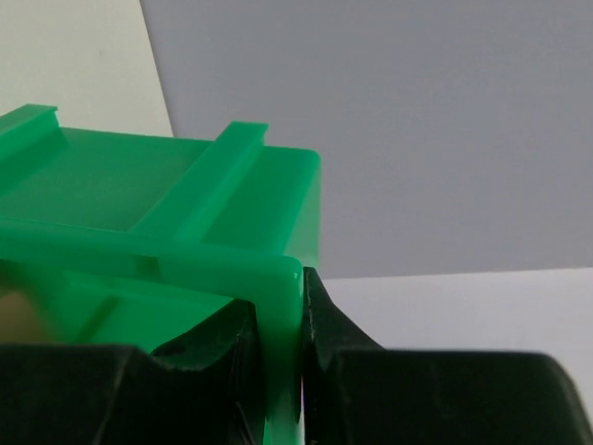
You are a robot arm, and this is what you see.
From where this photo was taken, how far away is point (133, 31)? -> That's 0.424 metres.
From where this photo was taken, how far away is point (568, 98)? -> That's 0.553 metres.
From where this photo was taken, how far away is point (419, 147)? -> That's 0.619 metres.
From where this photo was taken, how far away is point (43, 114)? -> That's 0.160 metres.
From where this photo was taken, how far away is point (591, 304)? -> That's 0.794 metres.
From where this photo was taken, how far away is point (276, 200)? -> That's 0.125 metres.
